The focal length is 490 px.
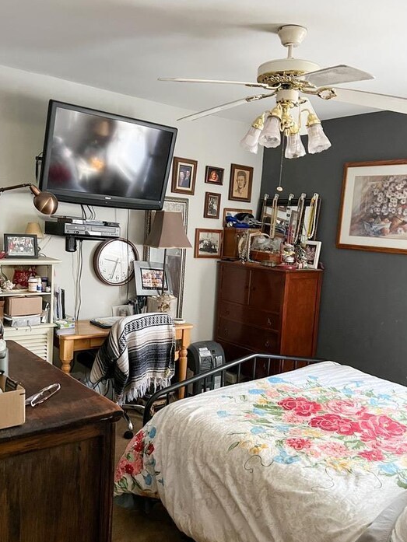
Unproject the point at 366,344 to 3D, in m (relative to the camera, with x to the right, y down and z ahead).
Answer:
(1.32, 0.60, 4.02)

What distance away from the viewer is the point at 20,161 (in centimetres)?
343

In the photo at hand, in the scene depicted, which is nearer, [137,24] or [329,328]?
[137,24]

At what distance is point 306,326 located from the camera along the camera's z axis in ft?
13.8

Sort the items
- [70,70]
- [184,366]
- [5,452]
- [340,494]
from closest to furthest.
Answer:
[5,452] → [340,494] → [70,70] → [184,366]

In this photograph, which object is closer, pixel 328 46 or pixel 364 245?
pixel 328 46

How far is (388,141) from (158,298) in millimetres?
2165

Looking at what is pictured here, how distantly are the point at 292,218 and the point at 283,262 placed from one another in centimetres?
54

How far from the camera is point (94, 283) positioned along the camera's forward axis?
12.7 feet

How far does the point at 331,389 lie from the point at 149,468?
111 centimetres

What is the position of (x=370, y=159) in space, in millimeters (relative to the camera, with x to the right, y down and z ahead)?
(1324, -886, 3965)

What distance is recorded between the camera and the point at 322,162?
430cm

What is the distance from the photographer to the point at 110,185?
3599mm

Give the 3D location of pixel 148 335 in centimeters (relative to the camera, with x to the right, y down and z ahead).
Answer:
(-37, 44, 329)

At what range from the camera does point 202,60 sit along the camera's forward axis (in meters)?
2.90

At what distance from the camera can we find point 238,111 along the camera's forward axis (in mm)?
4132

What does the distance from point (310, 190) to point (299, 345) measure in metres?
1.37

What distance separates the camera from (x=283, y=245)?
421 centimetres

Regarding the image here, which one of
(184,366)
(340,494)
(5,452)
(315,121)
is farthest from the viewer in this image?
(184,366)

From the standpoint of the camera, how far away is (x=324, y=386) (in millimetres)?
2769

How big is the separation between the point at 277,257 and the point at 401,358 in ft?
4.14

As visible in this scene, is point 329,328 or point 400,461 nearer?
point 400,461

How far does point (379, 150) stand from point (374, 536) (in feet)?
10.2
